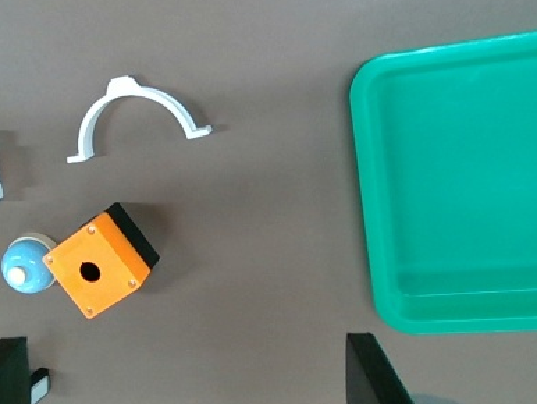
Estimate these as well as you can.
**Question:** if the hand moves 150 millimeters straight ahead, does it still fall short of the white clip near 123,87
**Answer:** yes

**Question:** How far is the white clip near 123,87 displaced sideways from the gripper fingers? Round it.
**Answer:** left 8 centimeters

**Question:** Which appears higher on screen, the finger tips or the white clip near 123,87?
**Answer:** the white clip near 123,87

